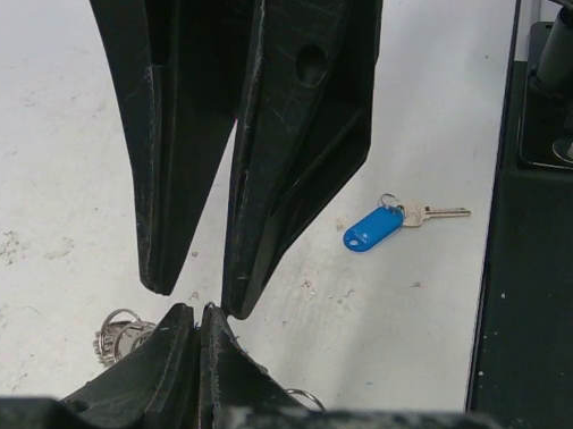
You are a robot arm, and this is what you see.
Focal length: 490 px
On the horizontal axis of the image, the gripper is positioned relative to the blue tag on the left.
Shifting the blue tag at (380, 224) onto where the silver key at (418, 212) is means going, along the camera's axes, 3 cm right, 1 cm up and 0 cm forward.
